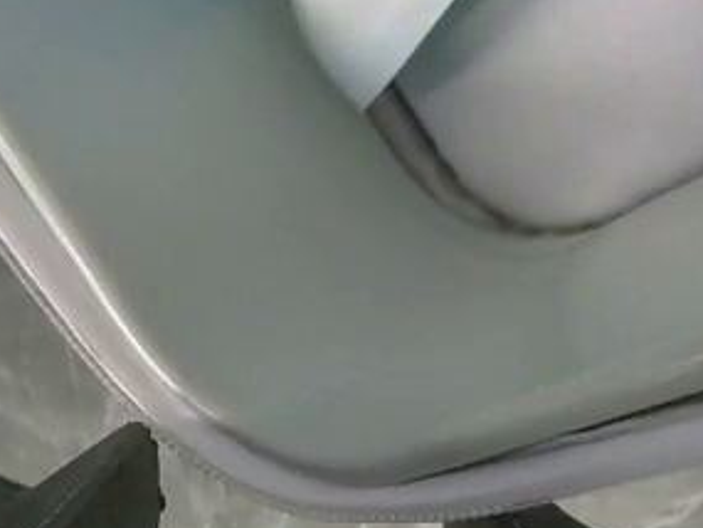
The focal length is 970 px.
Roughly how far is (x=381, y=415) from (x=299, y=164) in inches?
2.17

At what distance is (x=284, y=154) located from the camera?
164 mm

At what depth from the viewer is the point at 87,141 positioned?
0.140m

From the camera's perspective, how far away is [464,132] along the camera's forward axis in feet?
0.600

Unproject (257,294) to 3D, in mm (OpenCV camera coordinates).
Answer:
(-14, 5, 147)

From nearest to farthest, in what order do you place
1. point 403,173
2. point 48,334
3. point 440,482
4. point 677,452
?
point 677,452 < point 440,482 < point 403,173 < point 48,334

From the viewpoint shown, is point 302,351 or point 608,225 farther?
point 608,225

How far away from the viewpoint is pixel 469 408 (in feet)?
0.388

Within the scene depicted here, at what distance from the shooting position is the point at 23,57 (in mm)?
138

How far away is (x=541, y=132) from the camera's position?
0.174m

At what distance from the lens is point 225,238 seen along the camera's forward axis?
0.149m

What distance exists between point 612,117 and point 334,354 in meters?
0.064

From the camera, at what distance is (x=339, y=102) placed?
178 millimetres

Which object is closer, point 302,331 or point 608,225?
point 302,331

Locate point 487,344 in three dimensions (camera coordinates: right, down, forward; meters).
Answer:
(0.020, 0.012, 0.144)

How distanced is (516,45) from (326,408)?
0.075 meters

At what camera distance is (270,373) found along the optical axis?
0.452 ft

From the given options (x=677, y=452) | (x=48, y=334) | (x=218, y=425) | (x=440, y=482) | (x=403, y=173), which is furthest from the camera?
(x=48, y=334)

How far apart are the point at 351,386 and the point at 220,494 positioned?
0.537 feet

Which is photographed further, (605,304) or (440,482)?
(605,304)

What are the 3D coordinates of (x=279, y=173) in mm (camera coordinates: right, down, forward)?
(-12, -15, 161)
